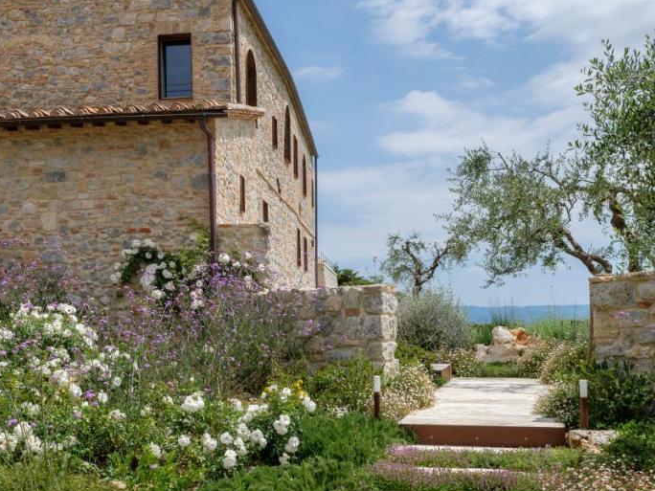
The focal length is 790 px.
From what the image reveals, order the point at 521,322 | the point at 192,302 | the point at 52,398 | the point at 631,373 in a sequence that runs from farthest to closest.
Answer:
the point at 521,322 > the point at 192,302 > the point at 631,373 > the point at 52,398

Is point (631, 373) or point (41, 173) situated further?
point (41, 173)

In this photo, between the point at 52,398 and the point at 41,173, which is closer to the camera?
the point at 52,398

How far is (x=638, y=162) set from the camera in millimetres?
6085

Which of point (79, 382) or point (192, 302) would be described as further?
point (192, 302)

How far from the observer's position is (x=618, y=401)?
8.03 metres

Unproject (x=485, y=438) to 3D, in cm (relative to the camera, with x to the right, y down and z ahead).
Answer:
(154, 190, 781)

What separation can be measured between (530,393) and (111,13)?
9990 mm

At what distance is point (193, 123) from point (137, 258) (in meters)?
2.18

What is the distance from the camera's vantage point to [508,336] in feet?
54.2

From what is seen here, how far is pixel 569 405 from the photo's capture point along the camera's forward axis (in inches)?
335

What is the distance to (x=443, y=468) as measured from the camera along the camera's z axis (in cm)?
657

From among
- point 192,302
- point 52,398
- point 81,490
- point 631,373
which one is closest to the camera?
point 81,490

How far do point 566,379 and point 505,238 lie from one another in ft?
26.8

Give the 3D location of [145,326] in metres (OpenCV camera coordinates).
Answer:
(-2.27, 1.01, 9.61)

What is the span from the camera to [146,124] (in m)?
11.7

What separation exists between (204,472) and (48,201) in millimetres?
7328

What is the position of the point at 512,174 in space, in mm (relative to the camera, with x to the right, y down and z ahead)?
(3881, -1485, 16989)

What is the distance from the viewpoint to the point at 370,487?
584cm

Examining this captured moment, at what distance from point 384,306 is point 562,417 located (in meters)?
2.60

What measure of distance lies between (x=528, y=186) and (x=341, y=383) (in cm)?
881

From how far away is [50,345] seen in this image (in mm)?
7545

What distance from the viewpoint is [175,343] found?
9081 millimetres
